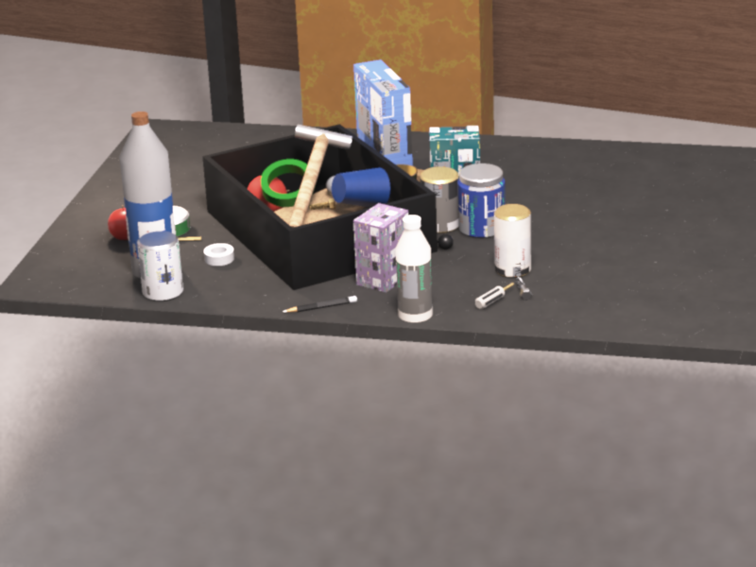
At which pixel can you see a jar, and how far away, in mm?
(479, 198), 3703 mm

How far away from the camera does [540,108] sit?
21.849 ft

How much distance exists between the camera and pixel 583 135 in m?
6.435

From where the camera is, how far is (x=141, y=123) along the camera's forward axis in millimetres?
3538

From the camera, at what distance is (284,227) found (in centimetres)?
354.6

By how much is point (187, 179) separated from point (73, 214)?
263 mm

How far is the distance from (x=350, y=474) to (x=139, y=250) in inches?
50.89

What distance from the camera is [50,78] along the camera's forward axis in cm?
709.6

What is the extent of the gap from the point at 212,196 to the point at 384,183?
0.370 metres

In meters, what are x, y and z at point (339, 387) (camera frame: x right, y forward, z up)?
(-0.098, 5.036, -0.267)

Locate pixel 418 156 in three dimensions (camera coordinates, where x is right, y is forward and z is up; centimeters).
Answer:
(8.4, 410.8, 26.5)

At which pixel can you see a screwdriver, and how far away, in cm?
[490,297], 349.1 cm

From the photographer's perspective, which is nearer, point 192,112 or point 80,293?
point 80,293

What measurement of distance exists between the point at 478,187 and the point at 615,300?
1.222 ft

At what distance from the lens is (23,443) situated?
15.930 ft

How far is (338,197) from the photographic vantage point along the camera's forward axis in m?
3.694

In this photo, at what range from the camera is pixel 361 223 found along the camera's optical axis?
352.7 cm

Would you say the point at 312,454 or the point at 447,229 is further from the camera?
the point at 312,454

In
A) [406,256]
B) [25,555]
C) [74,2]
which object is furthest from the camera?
[74,2]
